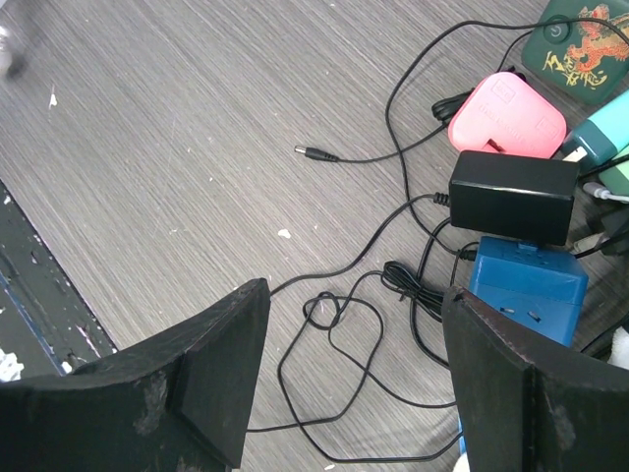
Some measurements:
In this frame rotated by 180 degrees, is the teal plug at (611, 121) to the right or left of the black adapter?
left
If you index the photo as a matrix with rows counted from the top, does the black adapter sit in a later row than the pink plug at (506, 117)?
yes
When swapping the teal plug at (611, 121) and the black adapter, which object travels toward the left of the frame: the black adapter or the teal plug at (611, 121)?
the teal plug
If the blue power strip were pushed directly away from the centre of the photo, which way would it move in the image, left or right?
right
